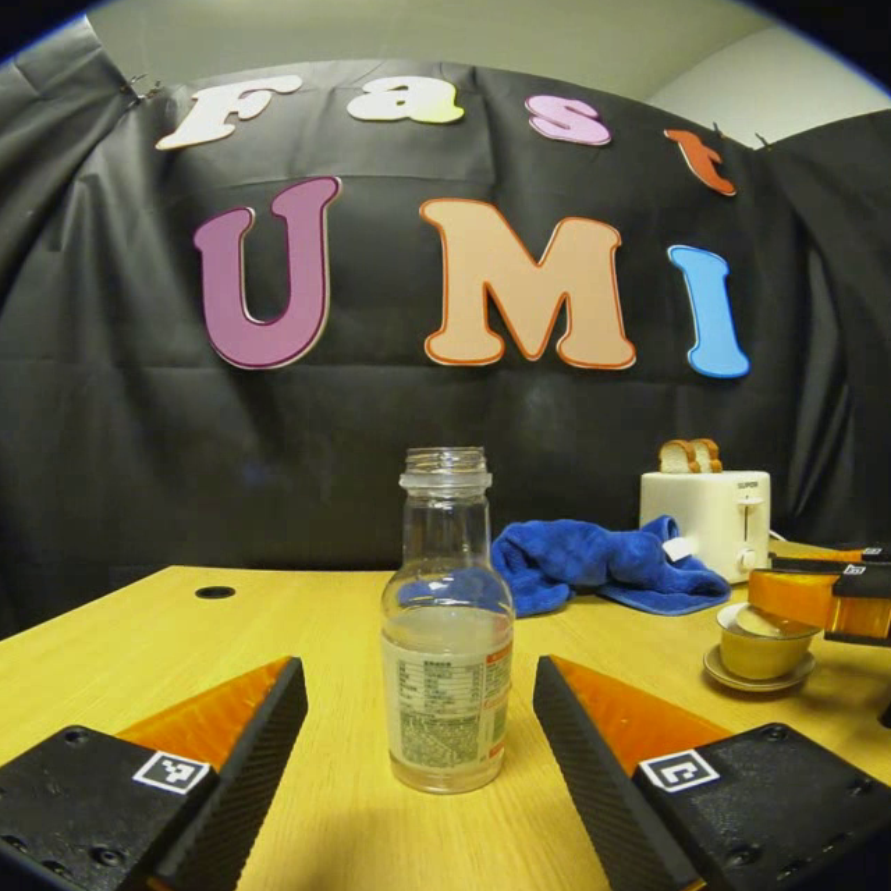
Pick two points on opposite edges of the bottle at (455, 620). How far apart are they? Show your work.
Real size: about 5.2 cm
Edge pixels: (383, 620), (513, 620)
Size in the image = 513 - 383 = 130 px
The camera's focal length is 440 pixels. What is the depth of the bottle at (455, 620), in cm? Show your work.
Depth = focal length * real size / size in the image = 440 * 5.2 / 130 = 17.6 cm
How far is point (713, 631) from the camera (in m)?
0.34
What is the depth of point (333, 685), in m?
0.29
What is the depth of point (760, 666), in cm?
20.5
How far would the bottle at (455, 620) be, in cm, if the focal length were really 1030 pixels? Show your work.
Depth = focal length * real size / size in the image = 1030 * 5.2 / 130 = 41.2 cm
